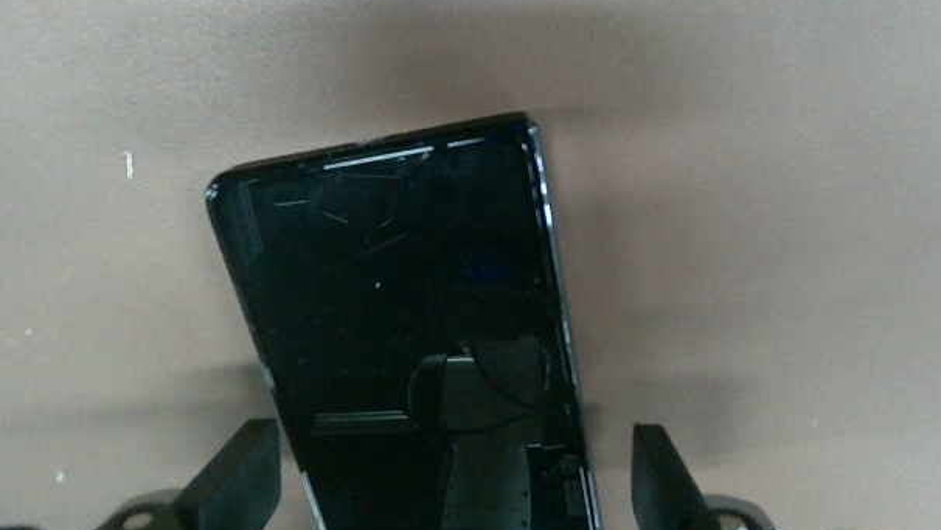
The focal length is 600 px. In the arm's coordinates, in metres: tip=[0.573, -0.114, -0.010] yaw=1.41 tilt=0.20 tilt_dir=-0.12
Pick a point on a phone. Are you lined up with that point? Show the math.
Phone: at (395, 271)
Spot straight below the gripper: (461, 437)
Error right in the image: about -0.012 m
Error up in the image: about 0.057 m
Image right, in the arm's axes = (cos(yaw), sin(yaw)) = (cos(1.41), sin(1.41)) = (0.160, 0.987)
Image up, in the arm's axes = (-sin(yaw), cos(yaw)) = (-0.987, 0.160)
Move = error right * image right + error up * image up = -0.012 * (0.160, 0.987) + 0.057 * (-0.987, 0.160) = (-0.058, -0.003) m
Goal = tip + move = (0.573, -0.114) + (-0.058, -0.003) = (0.515, -0.117) m
Distance to move = sqrt((-0.058)^2 + (-0.003)^2) = 0.058 m
Lined up (within 0.02 m)? 0.058 >= 0.02, so no
